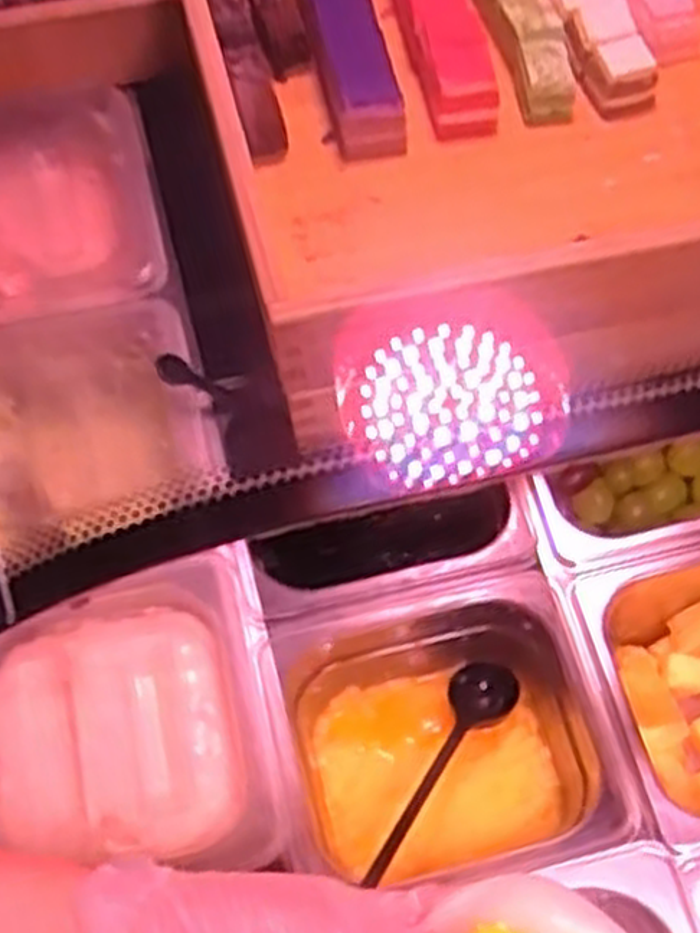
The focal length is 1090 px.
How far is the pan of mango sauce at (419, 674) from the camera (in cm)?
59.4
